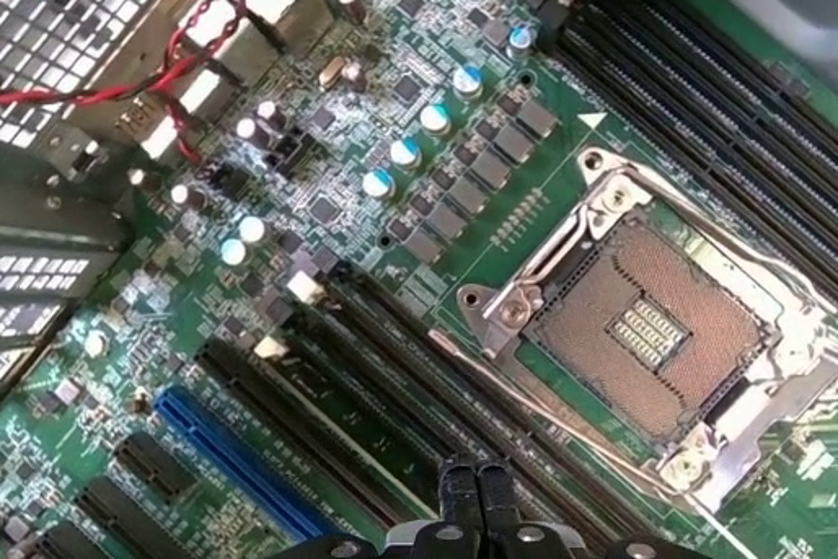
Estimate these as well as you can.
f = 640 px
The real width of the chip socket is roughly 58 mm.
